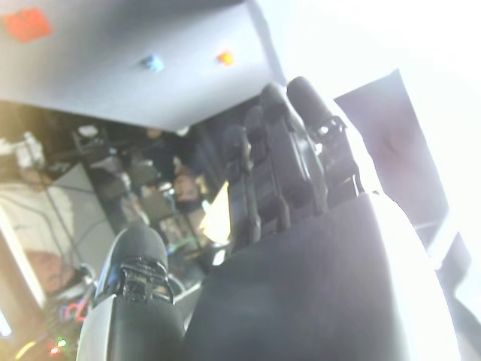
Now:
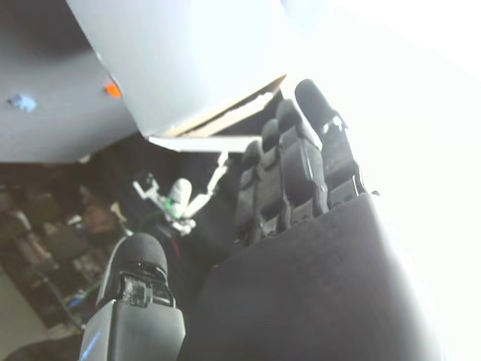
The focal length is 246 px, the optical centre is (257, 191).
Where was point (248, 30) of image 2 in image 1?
out of view
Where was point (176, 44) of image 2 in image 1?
out of view
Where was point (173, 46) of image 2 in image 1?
out of view
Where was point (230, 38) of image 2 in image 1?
out of view
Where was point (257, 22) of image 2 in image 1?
out of view
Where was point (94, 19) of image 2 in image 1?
out of view
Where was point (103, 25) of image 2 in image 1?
out of view
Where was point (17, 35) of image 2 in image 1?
out of view
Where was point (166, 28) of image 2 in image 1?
out of view
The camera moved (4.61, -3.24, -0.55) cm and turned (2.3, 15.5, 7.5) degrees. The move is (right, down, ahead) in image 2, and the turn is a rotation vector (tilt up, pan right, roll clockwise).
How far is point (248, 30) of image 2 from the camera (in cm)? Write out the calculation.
Same point in image 1: out of view, so can't triangulate
Depth ≈ 18.6 cm
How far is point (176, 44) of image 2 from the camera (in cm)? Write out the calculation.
Same point in image 1: out of view, so can't triangulate
Depth ≈ 18.0 cm
